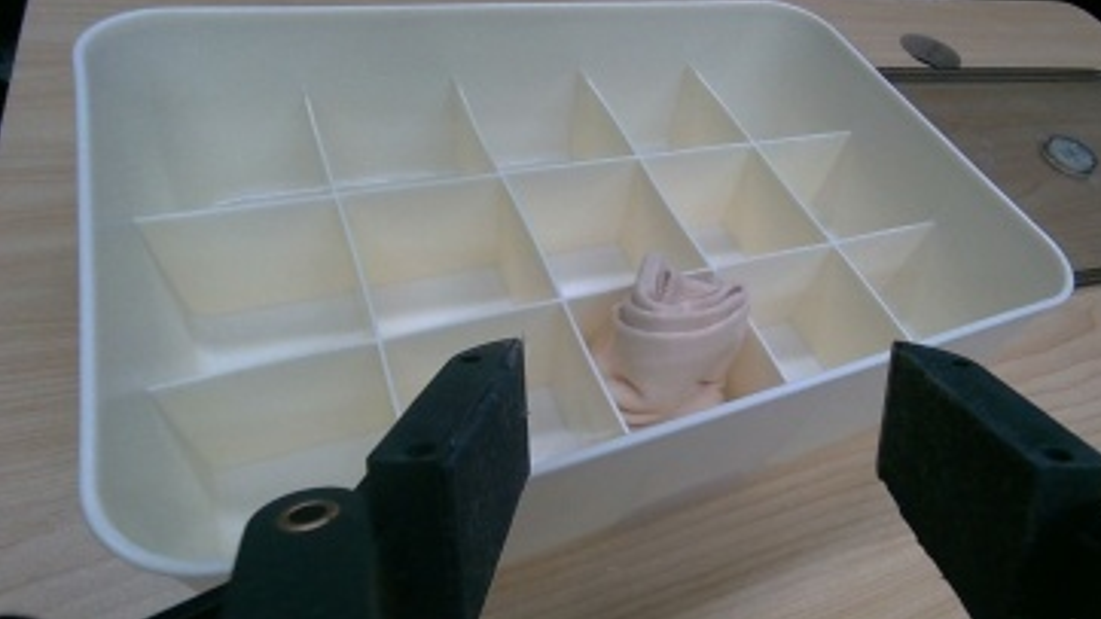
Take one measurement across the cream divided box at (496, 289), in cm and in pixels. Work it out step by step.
Real size ≈ 29.1 cm
Edge pixels: (81, 295), (1072, 282)
Size in the image = √((1072 − 81)² + (295 − 282)²) = 991 px
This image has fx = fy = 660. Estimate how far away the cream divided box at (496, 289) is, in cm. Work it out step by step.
Depth = focal length × real size ÷ size in the image = 660 × 29.1 ÷ 991 = 19.4 cm
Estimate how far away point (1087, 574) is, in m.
0.068
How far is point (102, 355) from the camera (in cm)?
14.6
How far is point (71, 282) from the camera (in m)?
0.236
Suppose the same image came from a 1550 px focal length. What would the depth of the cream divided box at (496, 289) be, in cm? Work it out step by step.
Depth = focal length × real size ÷ size in the image = 1550 × 29.1 ÷ 991 = 45.5 cm
